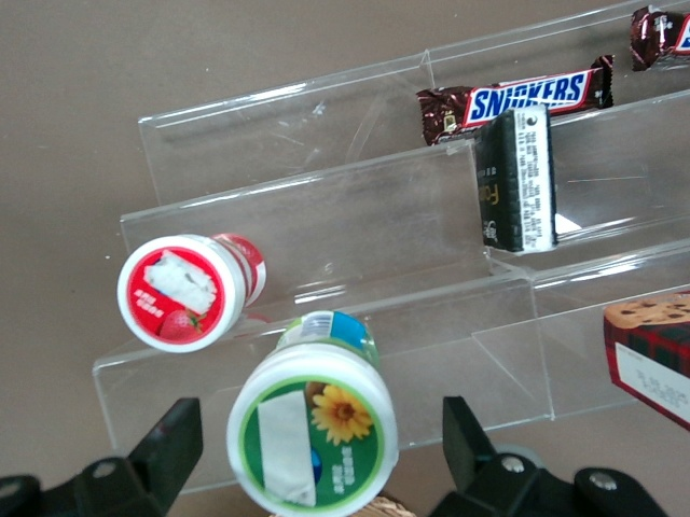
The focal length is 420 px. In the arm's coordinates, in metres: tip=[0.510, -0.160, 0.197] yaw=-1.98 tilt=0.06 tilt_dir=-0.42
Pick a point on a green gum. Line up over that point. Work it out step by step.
Green gum: at (313, 431)
Where the gripper would land: (324, 401)
Error right in the image ≈ -0.001 m
Error up in the image ≈ 0.002 m
Image right, in the arm's axes = (cos(yaw), sin(yaw)) = (cos(-1.98), sin(-1.98)) = (-0.398, -0.917)
Image up, in the arm's axes = (-sin(yaw), cos(yaw)) = (0.917, -0.398)
Move = error right * image right + error up * image up = -0.001 * (-0.398, -0.917) + 0.002 * (0.917, -0.398) = (0.002, 0.000) m
Goal = tip + move = (0.510, -0.160) + (0.002, 0.000) = (0.512, -0.160) m
Distance to move = sqrt(0.002^2 + 0.000^2) = 0.002 m
Already lined up (within 0.02 m)? 0.002 < 0.02, so yes
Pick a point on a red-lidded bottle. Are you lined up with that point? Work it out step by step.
Red-lidded bottle: at (184, 291)
Where the gripper would land: (324, 401)
Error right in the image ≈ -0.064 m
Error up in the image ≈ 0.038 m
Image right, in the arm's axes = (cos(yaw), sin(yaw)) = (cos(-1.98), sin(-1.98)) = (-0.398, -0.917)
Image up, in the arm's axes = (-sin(yaw), cos(yaw)) = (0.917, -0.398)
Move = error right * image right + error up * image up = -0.064 * (-0.398, -0.917) + 0.038 * (0.917, -0.398) = (0.060, 0.044) m
Goal = tip + move = (0.510, -0.160) + (0.060, 0.044) = (0.570, -0.116) m
Distance to move = sqrt(0.060^2 + 0.044^2) = 0.074 m
Lined up (within 0.02 m)? 0.074 >= 0.02, so no
